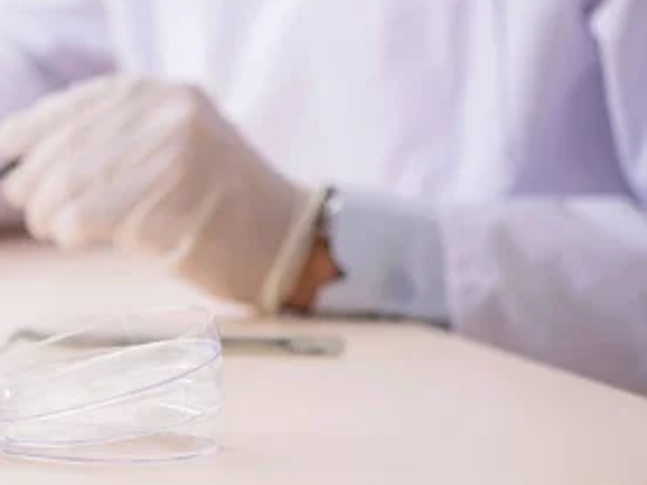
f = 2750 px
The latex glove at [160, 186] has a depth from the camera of 1.37 m.
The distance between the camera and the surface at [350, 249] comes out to 1.36 m.
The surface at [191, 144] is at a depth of 1.37 m.
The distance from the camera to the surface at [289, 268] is 1.36 m.
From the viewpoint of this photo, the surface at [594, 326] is 1.37 m away.
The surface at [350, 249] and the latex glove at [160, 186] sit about 0.10 m from each other.
